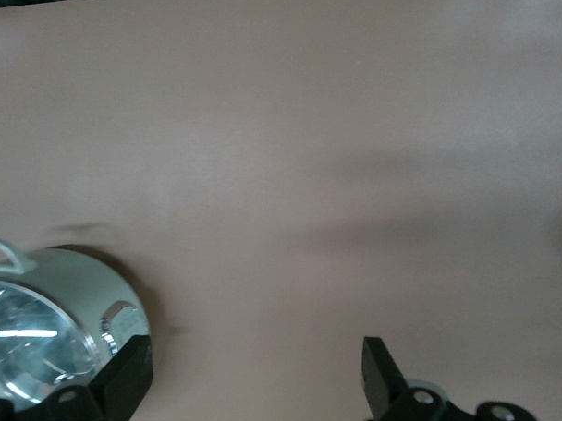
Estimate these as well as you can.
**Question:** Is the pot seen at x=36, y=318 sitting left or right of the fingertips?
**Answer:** Left.

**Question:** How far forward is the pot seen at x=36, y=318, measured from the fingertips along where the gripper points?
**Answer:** 0.290 m.

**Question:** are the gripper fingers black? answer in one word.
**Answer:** yes

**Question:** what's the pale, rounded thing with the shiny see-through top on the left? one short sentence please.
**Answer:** it looks like a pot with a glass lid.

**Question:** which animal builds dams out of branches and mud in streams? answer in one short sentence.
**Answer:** beavers build dams out of branches and mud.

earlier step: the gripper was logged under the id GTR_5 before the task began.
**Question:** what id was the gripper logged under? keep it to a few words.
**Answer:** GTR_5

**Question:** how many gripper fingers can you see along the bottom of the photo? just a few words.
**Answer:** two gripper fingers

